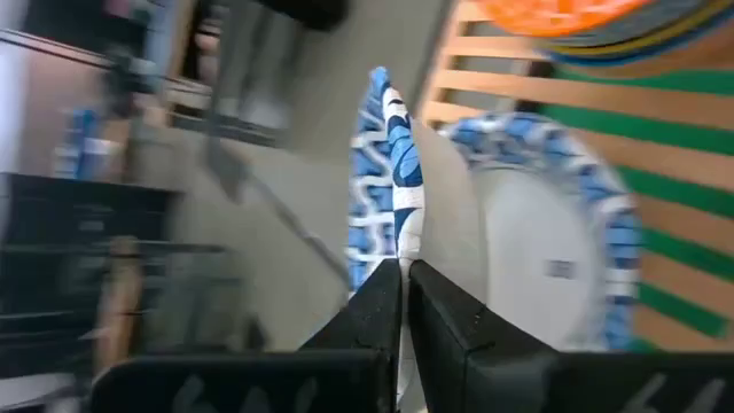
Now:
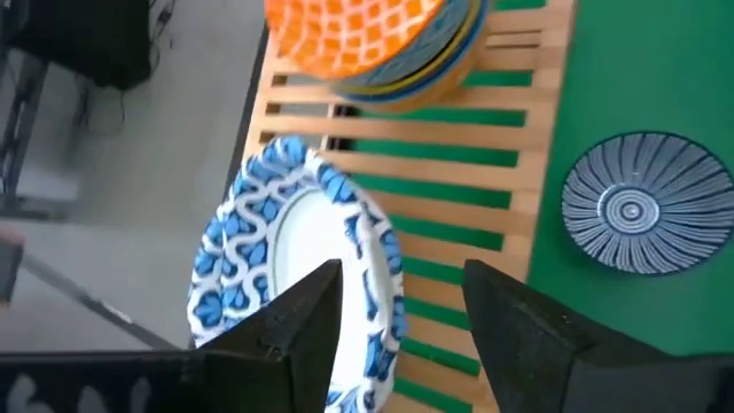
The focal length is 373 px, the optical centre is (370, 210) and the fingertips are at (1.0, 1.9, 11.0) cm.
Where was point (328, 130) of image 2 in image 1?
[520, 92]
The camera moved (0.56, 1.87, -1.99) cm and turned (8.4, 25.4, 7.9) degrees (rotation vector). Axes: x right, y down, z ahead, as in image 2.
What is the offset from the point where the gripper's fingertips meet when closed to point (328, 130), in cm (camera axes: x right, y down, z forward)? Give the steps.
Match in image 1: (520, 92)
Lens distortion: small
Corrected for the turn = (520, 92) rotated by (-8.4, -25.4, -7.9) degrees = (333, 149)
Disparity in y = 149 − 130 = 19 px
Pixels from centre = 149 − 210 = -61 px
Depth = (focal length × move down − pixels from centre × move ahead) / disparity = (373 × 1.87 − (-61) × (-1.99)) / 19 = (697.51 − 121.39) / 19 = 576.12 / 19 = 30.3 cm
Right of the camera = (x − centre x) × depth / focal length = (328 − 370) × 30.3 / 373 = -3.4 cm
Down from the camera = (y − centre y) × depth / focal length = (130 − 210) × 30.3 / 373 = -6.5 cm
Offset = (right, down, depth) − fingertips = (-3.4, -6.5, 30.3) − (1.0, 1.9, 11.0) = (-4.4, -8.4, 19.3) cm
Between the fingers? no
